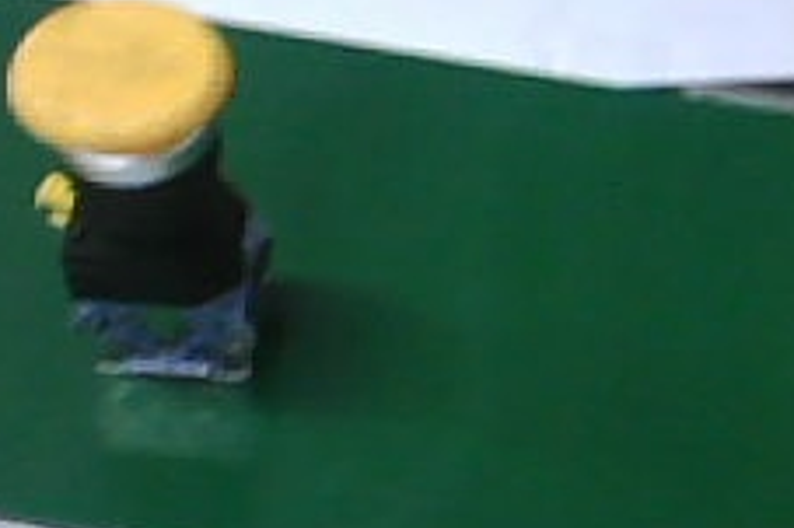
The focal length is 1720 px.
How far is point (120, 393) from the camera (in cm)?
34.7
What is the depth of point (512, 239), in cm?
37.7
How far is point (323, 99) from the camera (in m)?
0.401
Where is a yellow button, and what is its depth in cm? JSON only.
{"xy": [124, 75], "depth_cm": 29.7}
